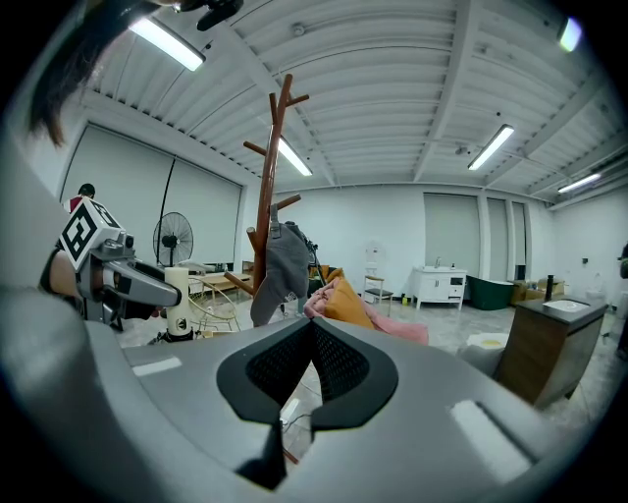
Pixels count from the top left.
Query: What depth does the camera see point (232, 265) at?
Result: 340.4 cm
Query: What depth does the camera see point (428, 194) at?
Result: 287.9 cm
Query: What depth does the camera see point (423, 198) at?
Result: 286.5 cm
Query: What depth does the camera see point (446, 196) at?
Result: 270.5 cm
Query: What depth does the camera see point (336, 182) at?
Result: 348.6 cm
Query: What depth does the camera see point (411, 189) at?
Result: 296.4 cm
